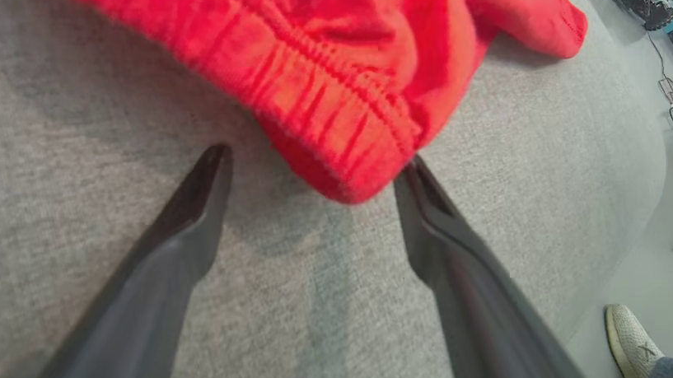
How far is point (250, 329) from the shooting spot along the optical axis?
0.306 ft

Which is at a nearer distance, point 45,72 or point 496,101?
point 45,72

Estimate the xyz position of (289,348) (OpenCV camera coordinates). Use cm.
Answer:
(-1.1, 3.8, 9.9)

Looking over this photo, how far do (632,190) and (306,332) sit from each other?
30.4 cm

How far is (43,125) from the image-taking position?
72mm

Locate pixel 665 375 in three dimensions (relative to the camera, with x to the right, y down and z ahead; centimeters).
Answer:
(56.3, 32.0, 75.4)

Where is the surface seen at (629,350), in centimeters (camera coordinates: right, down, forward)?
(54.1, 29.7, 81.1)

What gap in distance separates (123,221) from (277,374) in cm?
4.9

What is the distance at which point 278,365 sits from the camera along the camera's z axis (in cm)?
9.7

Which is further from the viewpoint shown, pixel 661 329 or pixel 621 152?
pixel 661 329

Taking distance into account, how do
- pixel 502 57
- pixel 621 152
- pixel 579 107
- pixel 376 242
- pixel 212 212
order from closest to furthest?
pixel 212 212 → pixel 376 242 → pixel 502 57 → pixel 579 107 → pixel 621 152

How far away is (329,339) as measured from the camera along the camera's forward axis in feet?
0.353

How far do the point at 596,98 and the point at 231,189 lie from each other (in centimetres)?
30.8

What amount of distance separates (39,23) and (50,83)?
1.4 cm

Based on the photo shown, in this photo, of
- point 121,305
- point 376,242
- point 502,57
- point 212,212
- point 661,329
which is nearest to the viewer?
point 121,305

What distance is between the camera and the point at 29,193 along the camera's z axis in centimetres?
6.9

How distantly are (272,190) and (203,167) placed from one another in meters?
0.022

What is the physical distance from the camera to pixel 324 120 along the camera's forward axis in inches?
2.98

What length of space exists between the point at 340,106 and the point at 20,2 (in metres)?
0.071

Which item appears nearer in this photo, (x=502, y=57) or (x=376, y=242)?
(x=376, y=242)

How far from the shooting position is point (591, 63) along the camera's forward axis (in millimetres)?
324

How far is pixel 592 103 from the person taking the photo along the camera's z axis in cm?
29.2

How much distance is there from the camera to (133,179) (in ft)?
0.267
